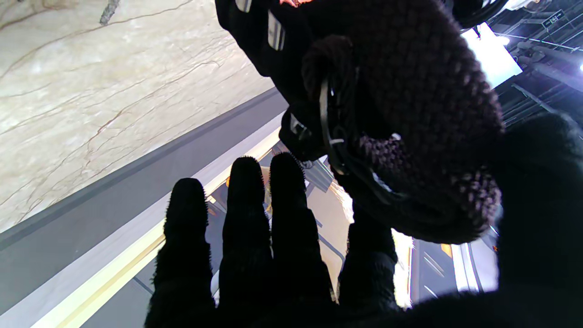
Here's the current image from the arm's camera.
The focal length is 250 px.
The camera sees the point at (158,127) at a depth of 16.4 inches.
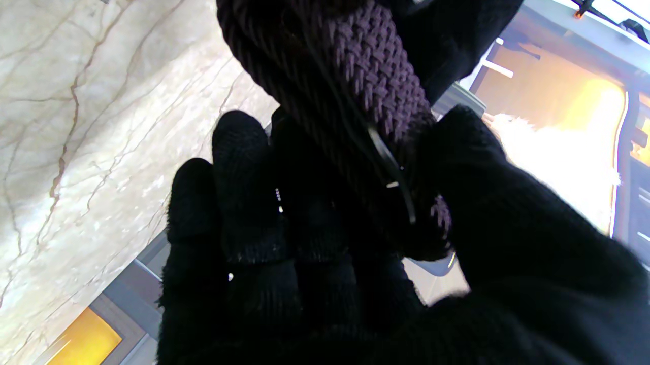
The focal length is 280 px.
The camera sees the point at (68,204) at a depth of 8.9 inches.
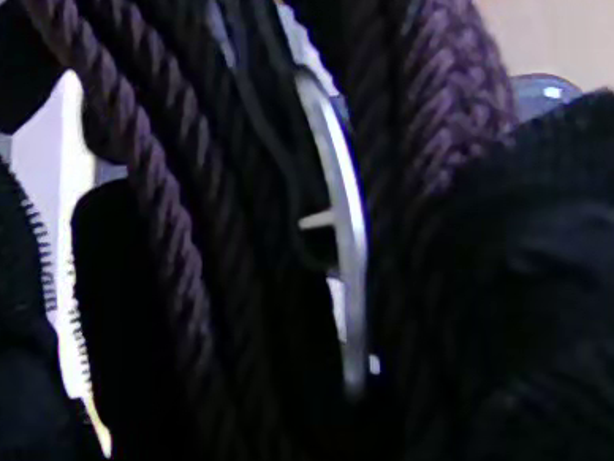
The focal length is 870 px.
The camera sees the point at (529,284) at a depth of 3.2 inches.
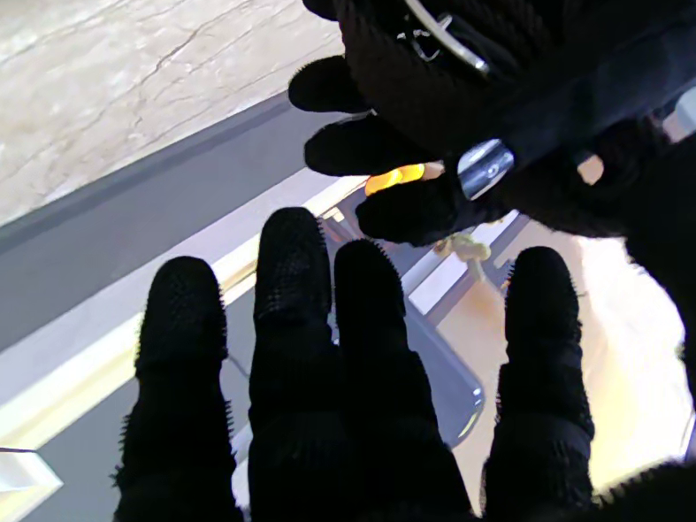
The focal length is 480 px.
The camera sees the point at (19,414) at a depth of 14.0 inches.
